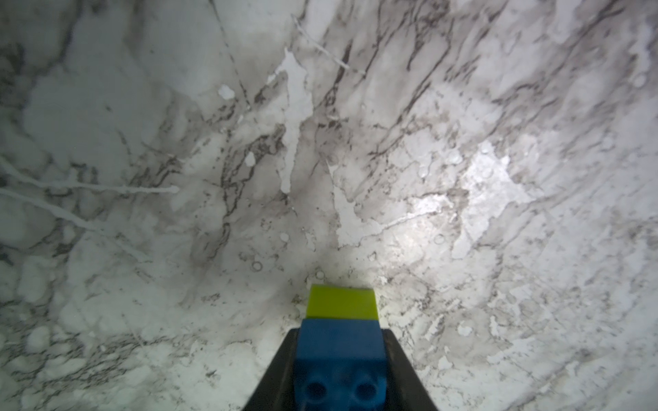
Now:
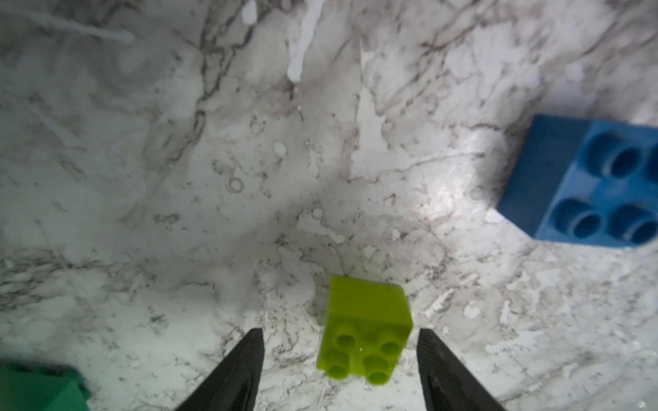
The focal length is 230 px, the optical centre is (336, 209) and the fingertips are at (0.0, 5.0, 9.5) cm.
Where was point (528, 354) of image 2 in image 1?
[527, 359]
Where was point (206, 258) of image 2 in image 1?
[242, 321]
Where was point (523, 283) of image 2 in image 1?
[501, 300]
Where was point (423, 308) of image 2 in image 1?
[422, 333]
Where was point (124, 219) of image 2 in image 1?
[181, 303]
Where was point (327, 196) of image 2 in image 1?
[325, 262]
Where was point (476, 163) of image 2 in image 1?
[432, 219]
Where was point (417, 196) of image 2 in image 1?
[393, 250]
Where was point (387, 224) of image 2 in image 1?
[375, 274]
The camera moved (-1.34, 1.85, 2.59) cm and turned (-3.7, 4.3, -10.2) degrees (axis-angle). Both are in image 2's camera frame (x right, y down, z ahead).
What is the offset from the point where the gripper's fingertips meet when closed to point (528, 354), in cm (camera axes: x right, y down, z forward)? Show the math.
Same point in image 1: (527, 359)
Lens distortion: small
Without the rotation = (527, 359) rotated by (3.7, -4.3, 10.2) degrees = (468, 359)
Shift in x = 468 - 528 = -60 px
Pixels from centre = 468 - 336 = 132 px
Depth = (focal length * move right - pixels from centre * move ahead) / shift = (230 * (-1.34) - 132 * 2.59) / (-60) = (-308.2 - 341.88) / (-60) = -650.08 / (-60) = 10.8 cm
Right of the camera ≈ 9.0 cm
Down from the camera ≈ 6.4 cm
From the fingertips = (right, down, depth) - fingertips = (9.0, 6.4, 10.8) - (0.0, 5.0, 9.5) = (9.0, 1.4, 1.3) cm
Between the fingers? no
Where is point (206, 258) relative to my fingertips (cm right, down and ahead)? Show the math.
Same point in image 1: (242, 321)
Lens distortion: small, but non-square pixels can throw off triangulation
Depth by eye ≈ 9.4 cm
Right of the camera ≈ -5.3 cm
Down from the camera ≈ 1.8 cm
From the fingertips = (right, down, depth) - fingertips = (-5.3, 1.8, 9.4) - (0.0, 5.0, 9.5) = (-5.3, -3.2, -0.1) cm
Between the fingers? no
